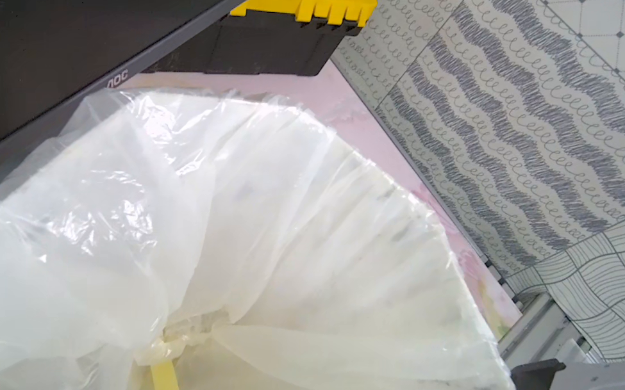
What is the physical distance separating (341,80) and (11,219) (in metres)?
0.70

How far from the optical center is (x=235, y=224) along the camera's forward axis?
271 mm

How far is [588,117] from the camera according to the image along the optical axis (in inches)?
25.84

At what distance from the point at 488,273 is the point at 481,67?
11.97 inches

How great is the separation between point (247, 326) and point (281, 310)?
34 millimetres

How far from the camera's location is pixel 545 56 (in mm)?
669

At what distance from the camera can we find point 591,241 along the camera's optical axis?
701mm

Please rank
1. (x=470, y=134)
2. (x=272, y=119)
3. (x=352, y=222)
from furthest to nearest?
(x=470, y=134)
(x=352, y=222)
(x=272, y=119)

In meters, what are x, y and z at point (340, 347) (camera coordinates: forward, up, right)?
(0.272, -0.087, 0.014)

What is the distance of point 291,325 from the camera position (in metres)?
0.31

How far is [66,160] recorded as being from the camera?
15.8cm

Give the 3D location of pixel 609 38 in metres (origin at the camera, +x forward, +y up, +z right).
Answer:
(0.615, 0.190, 0.372)

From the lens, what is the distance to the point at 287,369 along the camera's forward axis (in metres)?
0.29

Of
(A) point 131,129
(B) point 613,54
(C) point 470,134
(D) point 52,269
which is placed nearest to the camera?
(D) point 52,269

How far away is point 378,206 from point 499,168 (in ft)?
1.87

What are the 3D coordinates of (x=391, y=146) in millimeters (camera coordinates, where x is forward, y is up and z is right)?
(765, 79, 128)

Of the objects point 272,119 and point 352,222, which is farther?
point 352,222

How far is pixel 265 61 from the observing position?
0.66 metres

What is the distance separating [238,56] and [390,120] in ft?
1.21

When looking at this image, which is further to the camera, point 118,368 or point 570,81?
point 570,81

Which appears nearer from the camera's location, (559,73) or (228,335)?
(228,335)

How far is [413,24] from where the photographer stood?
78.8 cm

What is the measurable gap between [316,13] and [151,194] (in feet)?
1.62
